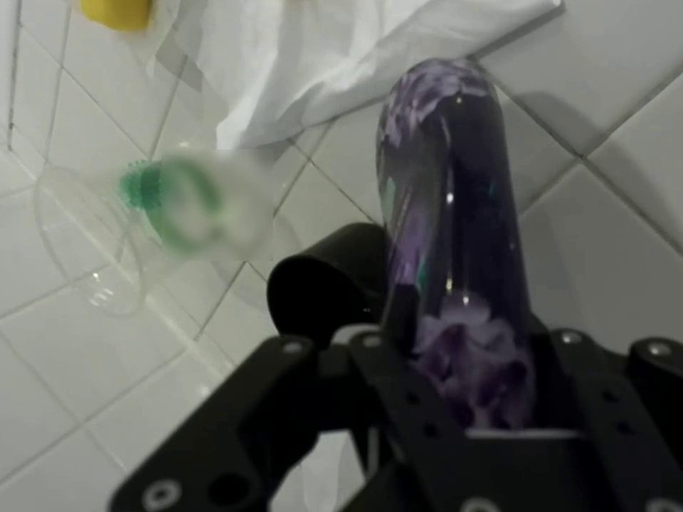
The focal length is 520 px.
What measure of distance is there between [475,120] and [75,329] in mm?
423

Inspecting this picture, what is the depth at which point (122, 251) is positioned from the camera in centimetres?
50.8

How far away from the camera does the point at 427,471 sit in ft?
0.25

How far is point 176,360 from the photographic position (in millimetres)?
489

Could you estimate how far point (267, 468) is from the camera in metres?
0.10

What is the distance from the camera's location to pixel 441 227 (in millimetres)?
142

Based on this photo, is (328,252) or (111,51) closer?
(328,252)

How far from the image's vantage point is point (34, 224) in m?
0.50

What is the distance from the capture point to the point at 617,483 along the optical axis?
0.07 m

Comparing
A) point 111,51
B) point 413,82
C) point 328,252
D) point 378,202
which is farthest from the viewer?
point 111,51

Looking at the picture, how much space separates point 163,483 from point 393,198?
11.1cm

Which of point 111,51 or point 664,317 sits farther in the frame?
point 111,51

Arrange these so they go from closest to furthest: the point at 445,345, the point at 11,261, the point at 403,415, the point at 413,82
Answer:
the point at 403,415 < the point at 445,345 < the point at 413,82 < the point at 11,261

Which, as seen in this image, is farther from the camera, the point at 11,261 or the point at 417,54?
the point at 11,261

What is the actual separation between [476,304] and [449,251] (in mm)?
16

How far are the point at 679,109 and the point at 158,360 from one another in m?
0.44

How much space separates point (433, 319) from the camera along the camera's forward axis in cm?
13.5

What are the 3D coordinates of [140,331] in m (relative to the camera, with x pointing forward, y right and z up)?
(0.489, -0.186, -0.070)

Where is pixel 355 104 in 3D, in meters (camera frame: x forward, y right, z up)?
(0.288, 0.008, 0.084)

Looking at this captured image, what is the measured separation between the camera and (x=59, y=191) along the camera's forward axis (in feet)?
1.72

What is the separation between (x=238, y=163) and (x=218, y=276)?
114 mm

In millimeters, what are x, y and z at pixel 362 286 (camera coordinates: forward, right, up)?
(271, 11, -16)

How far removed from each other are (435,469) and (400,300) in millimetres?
71
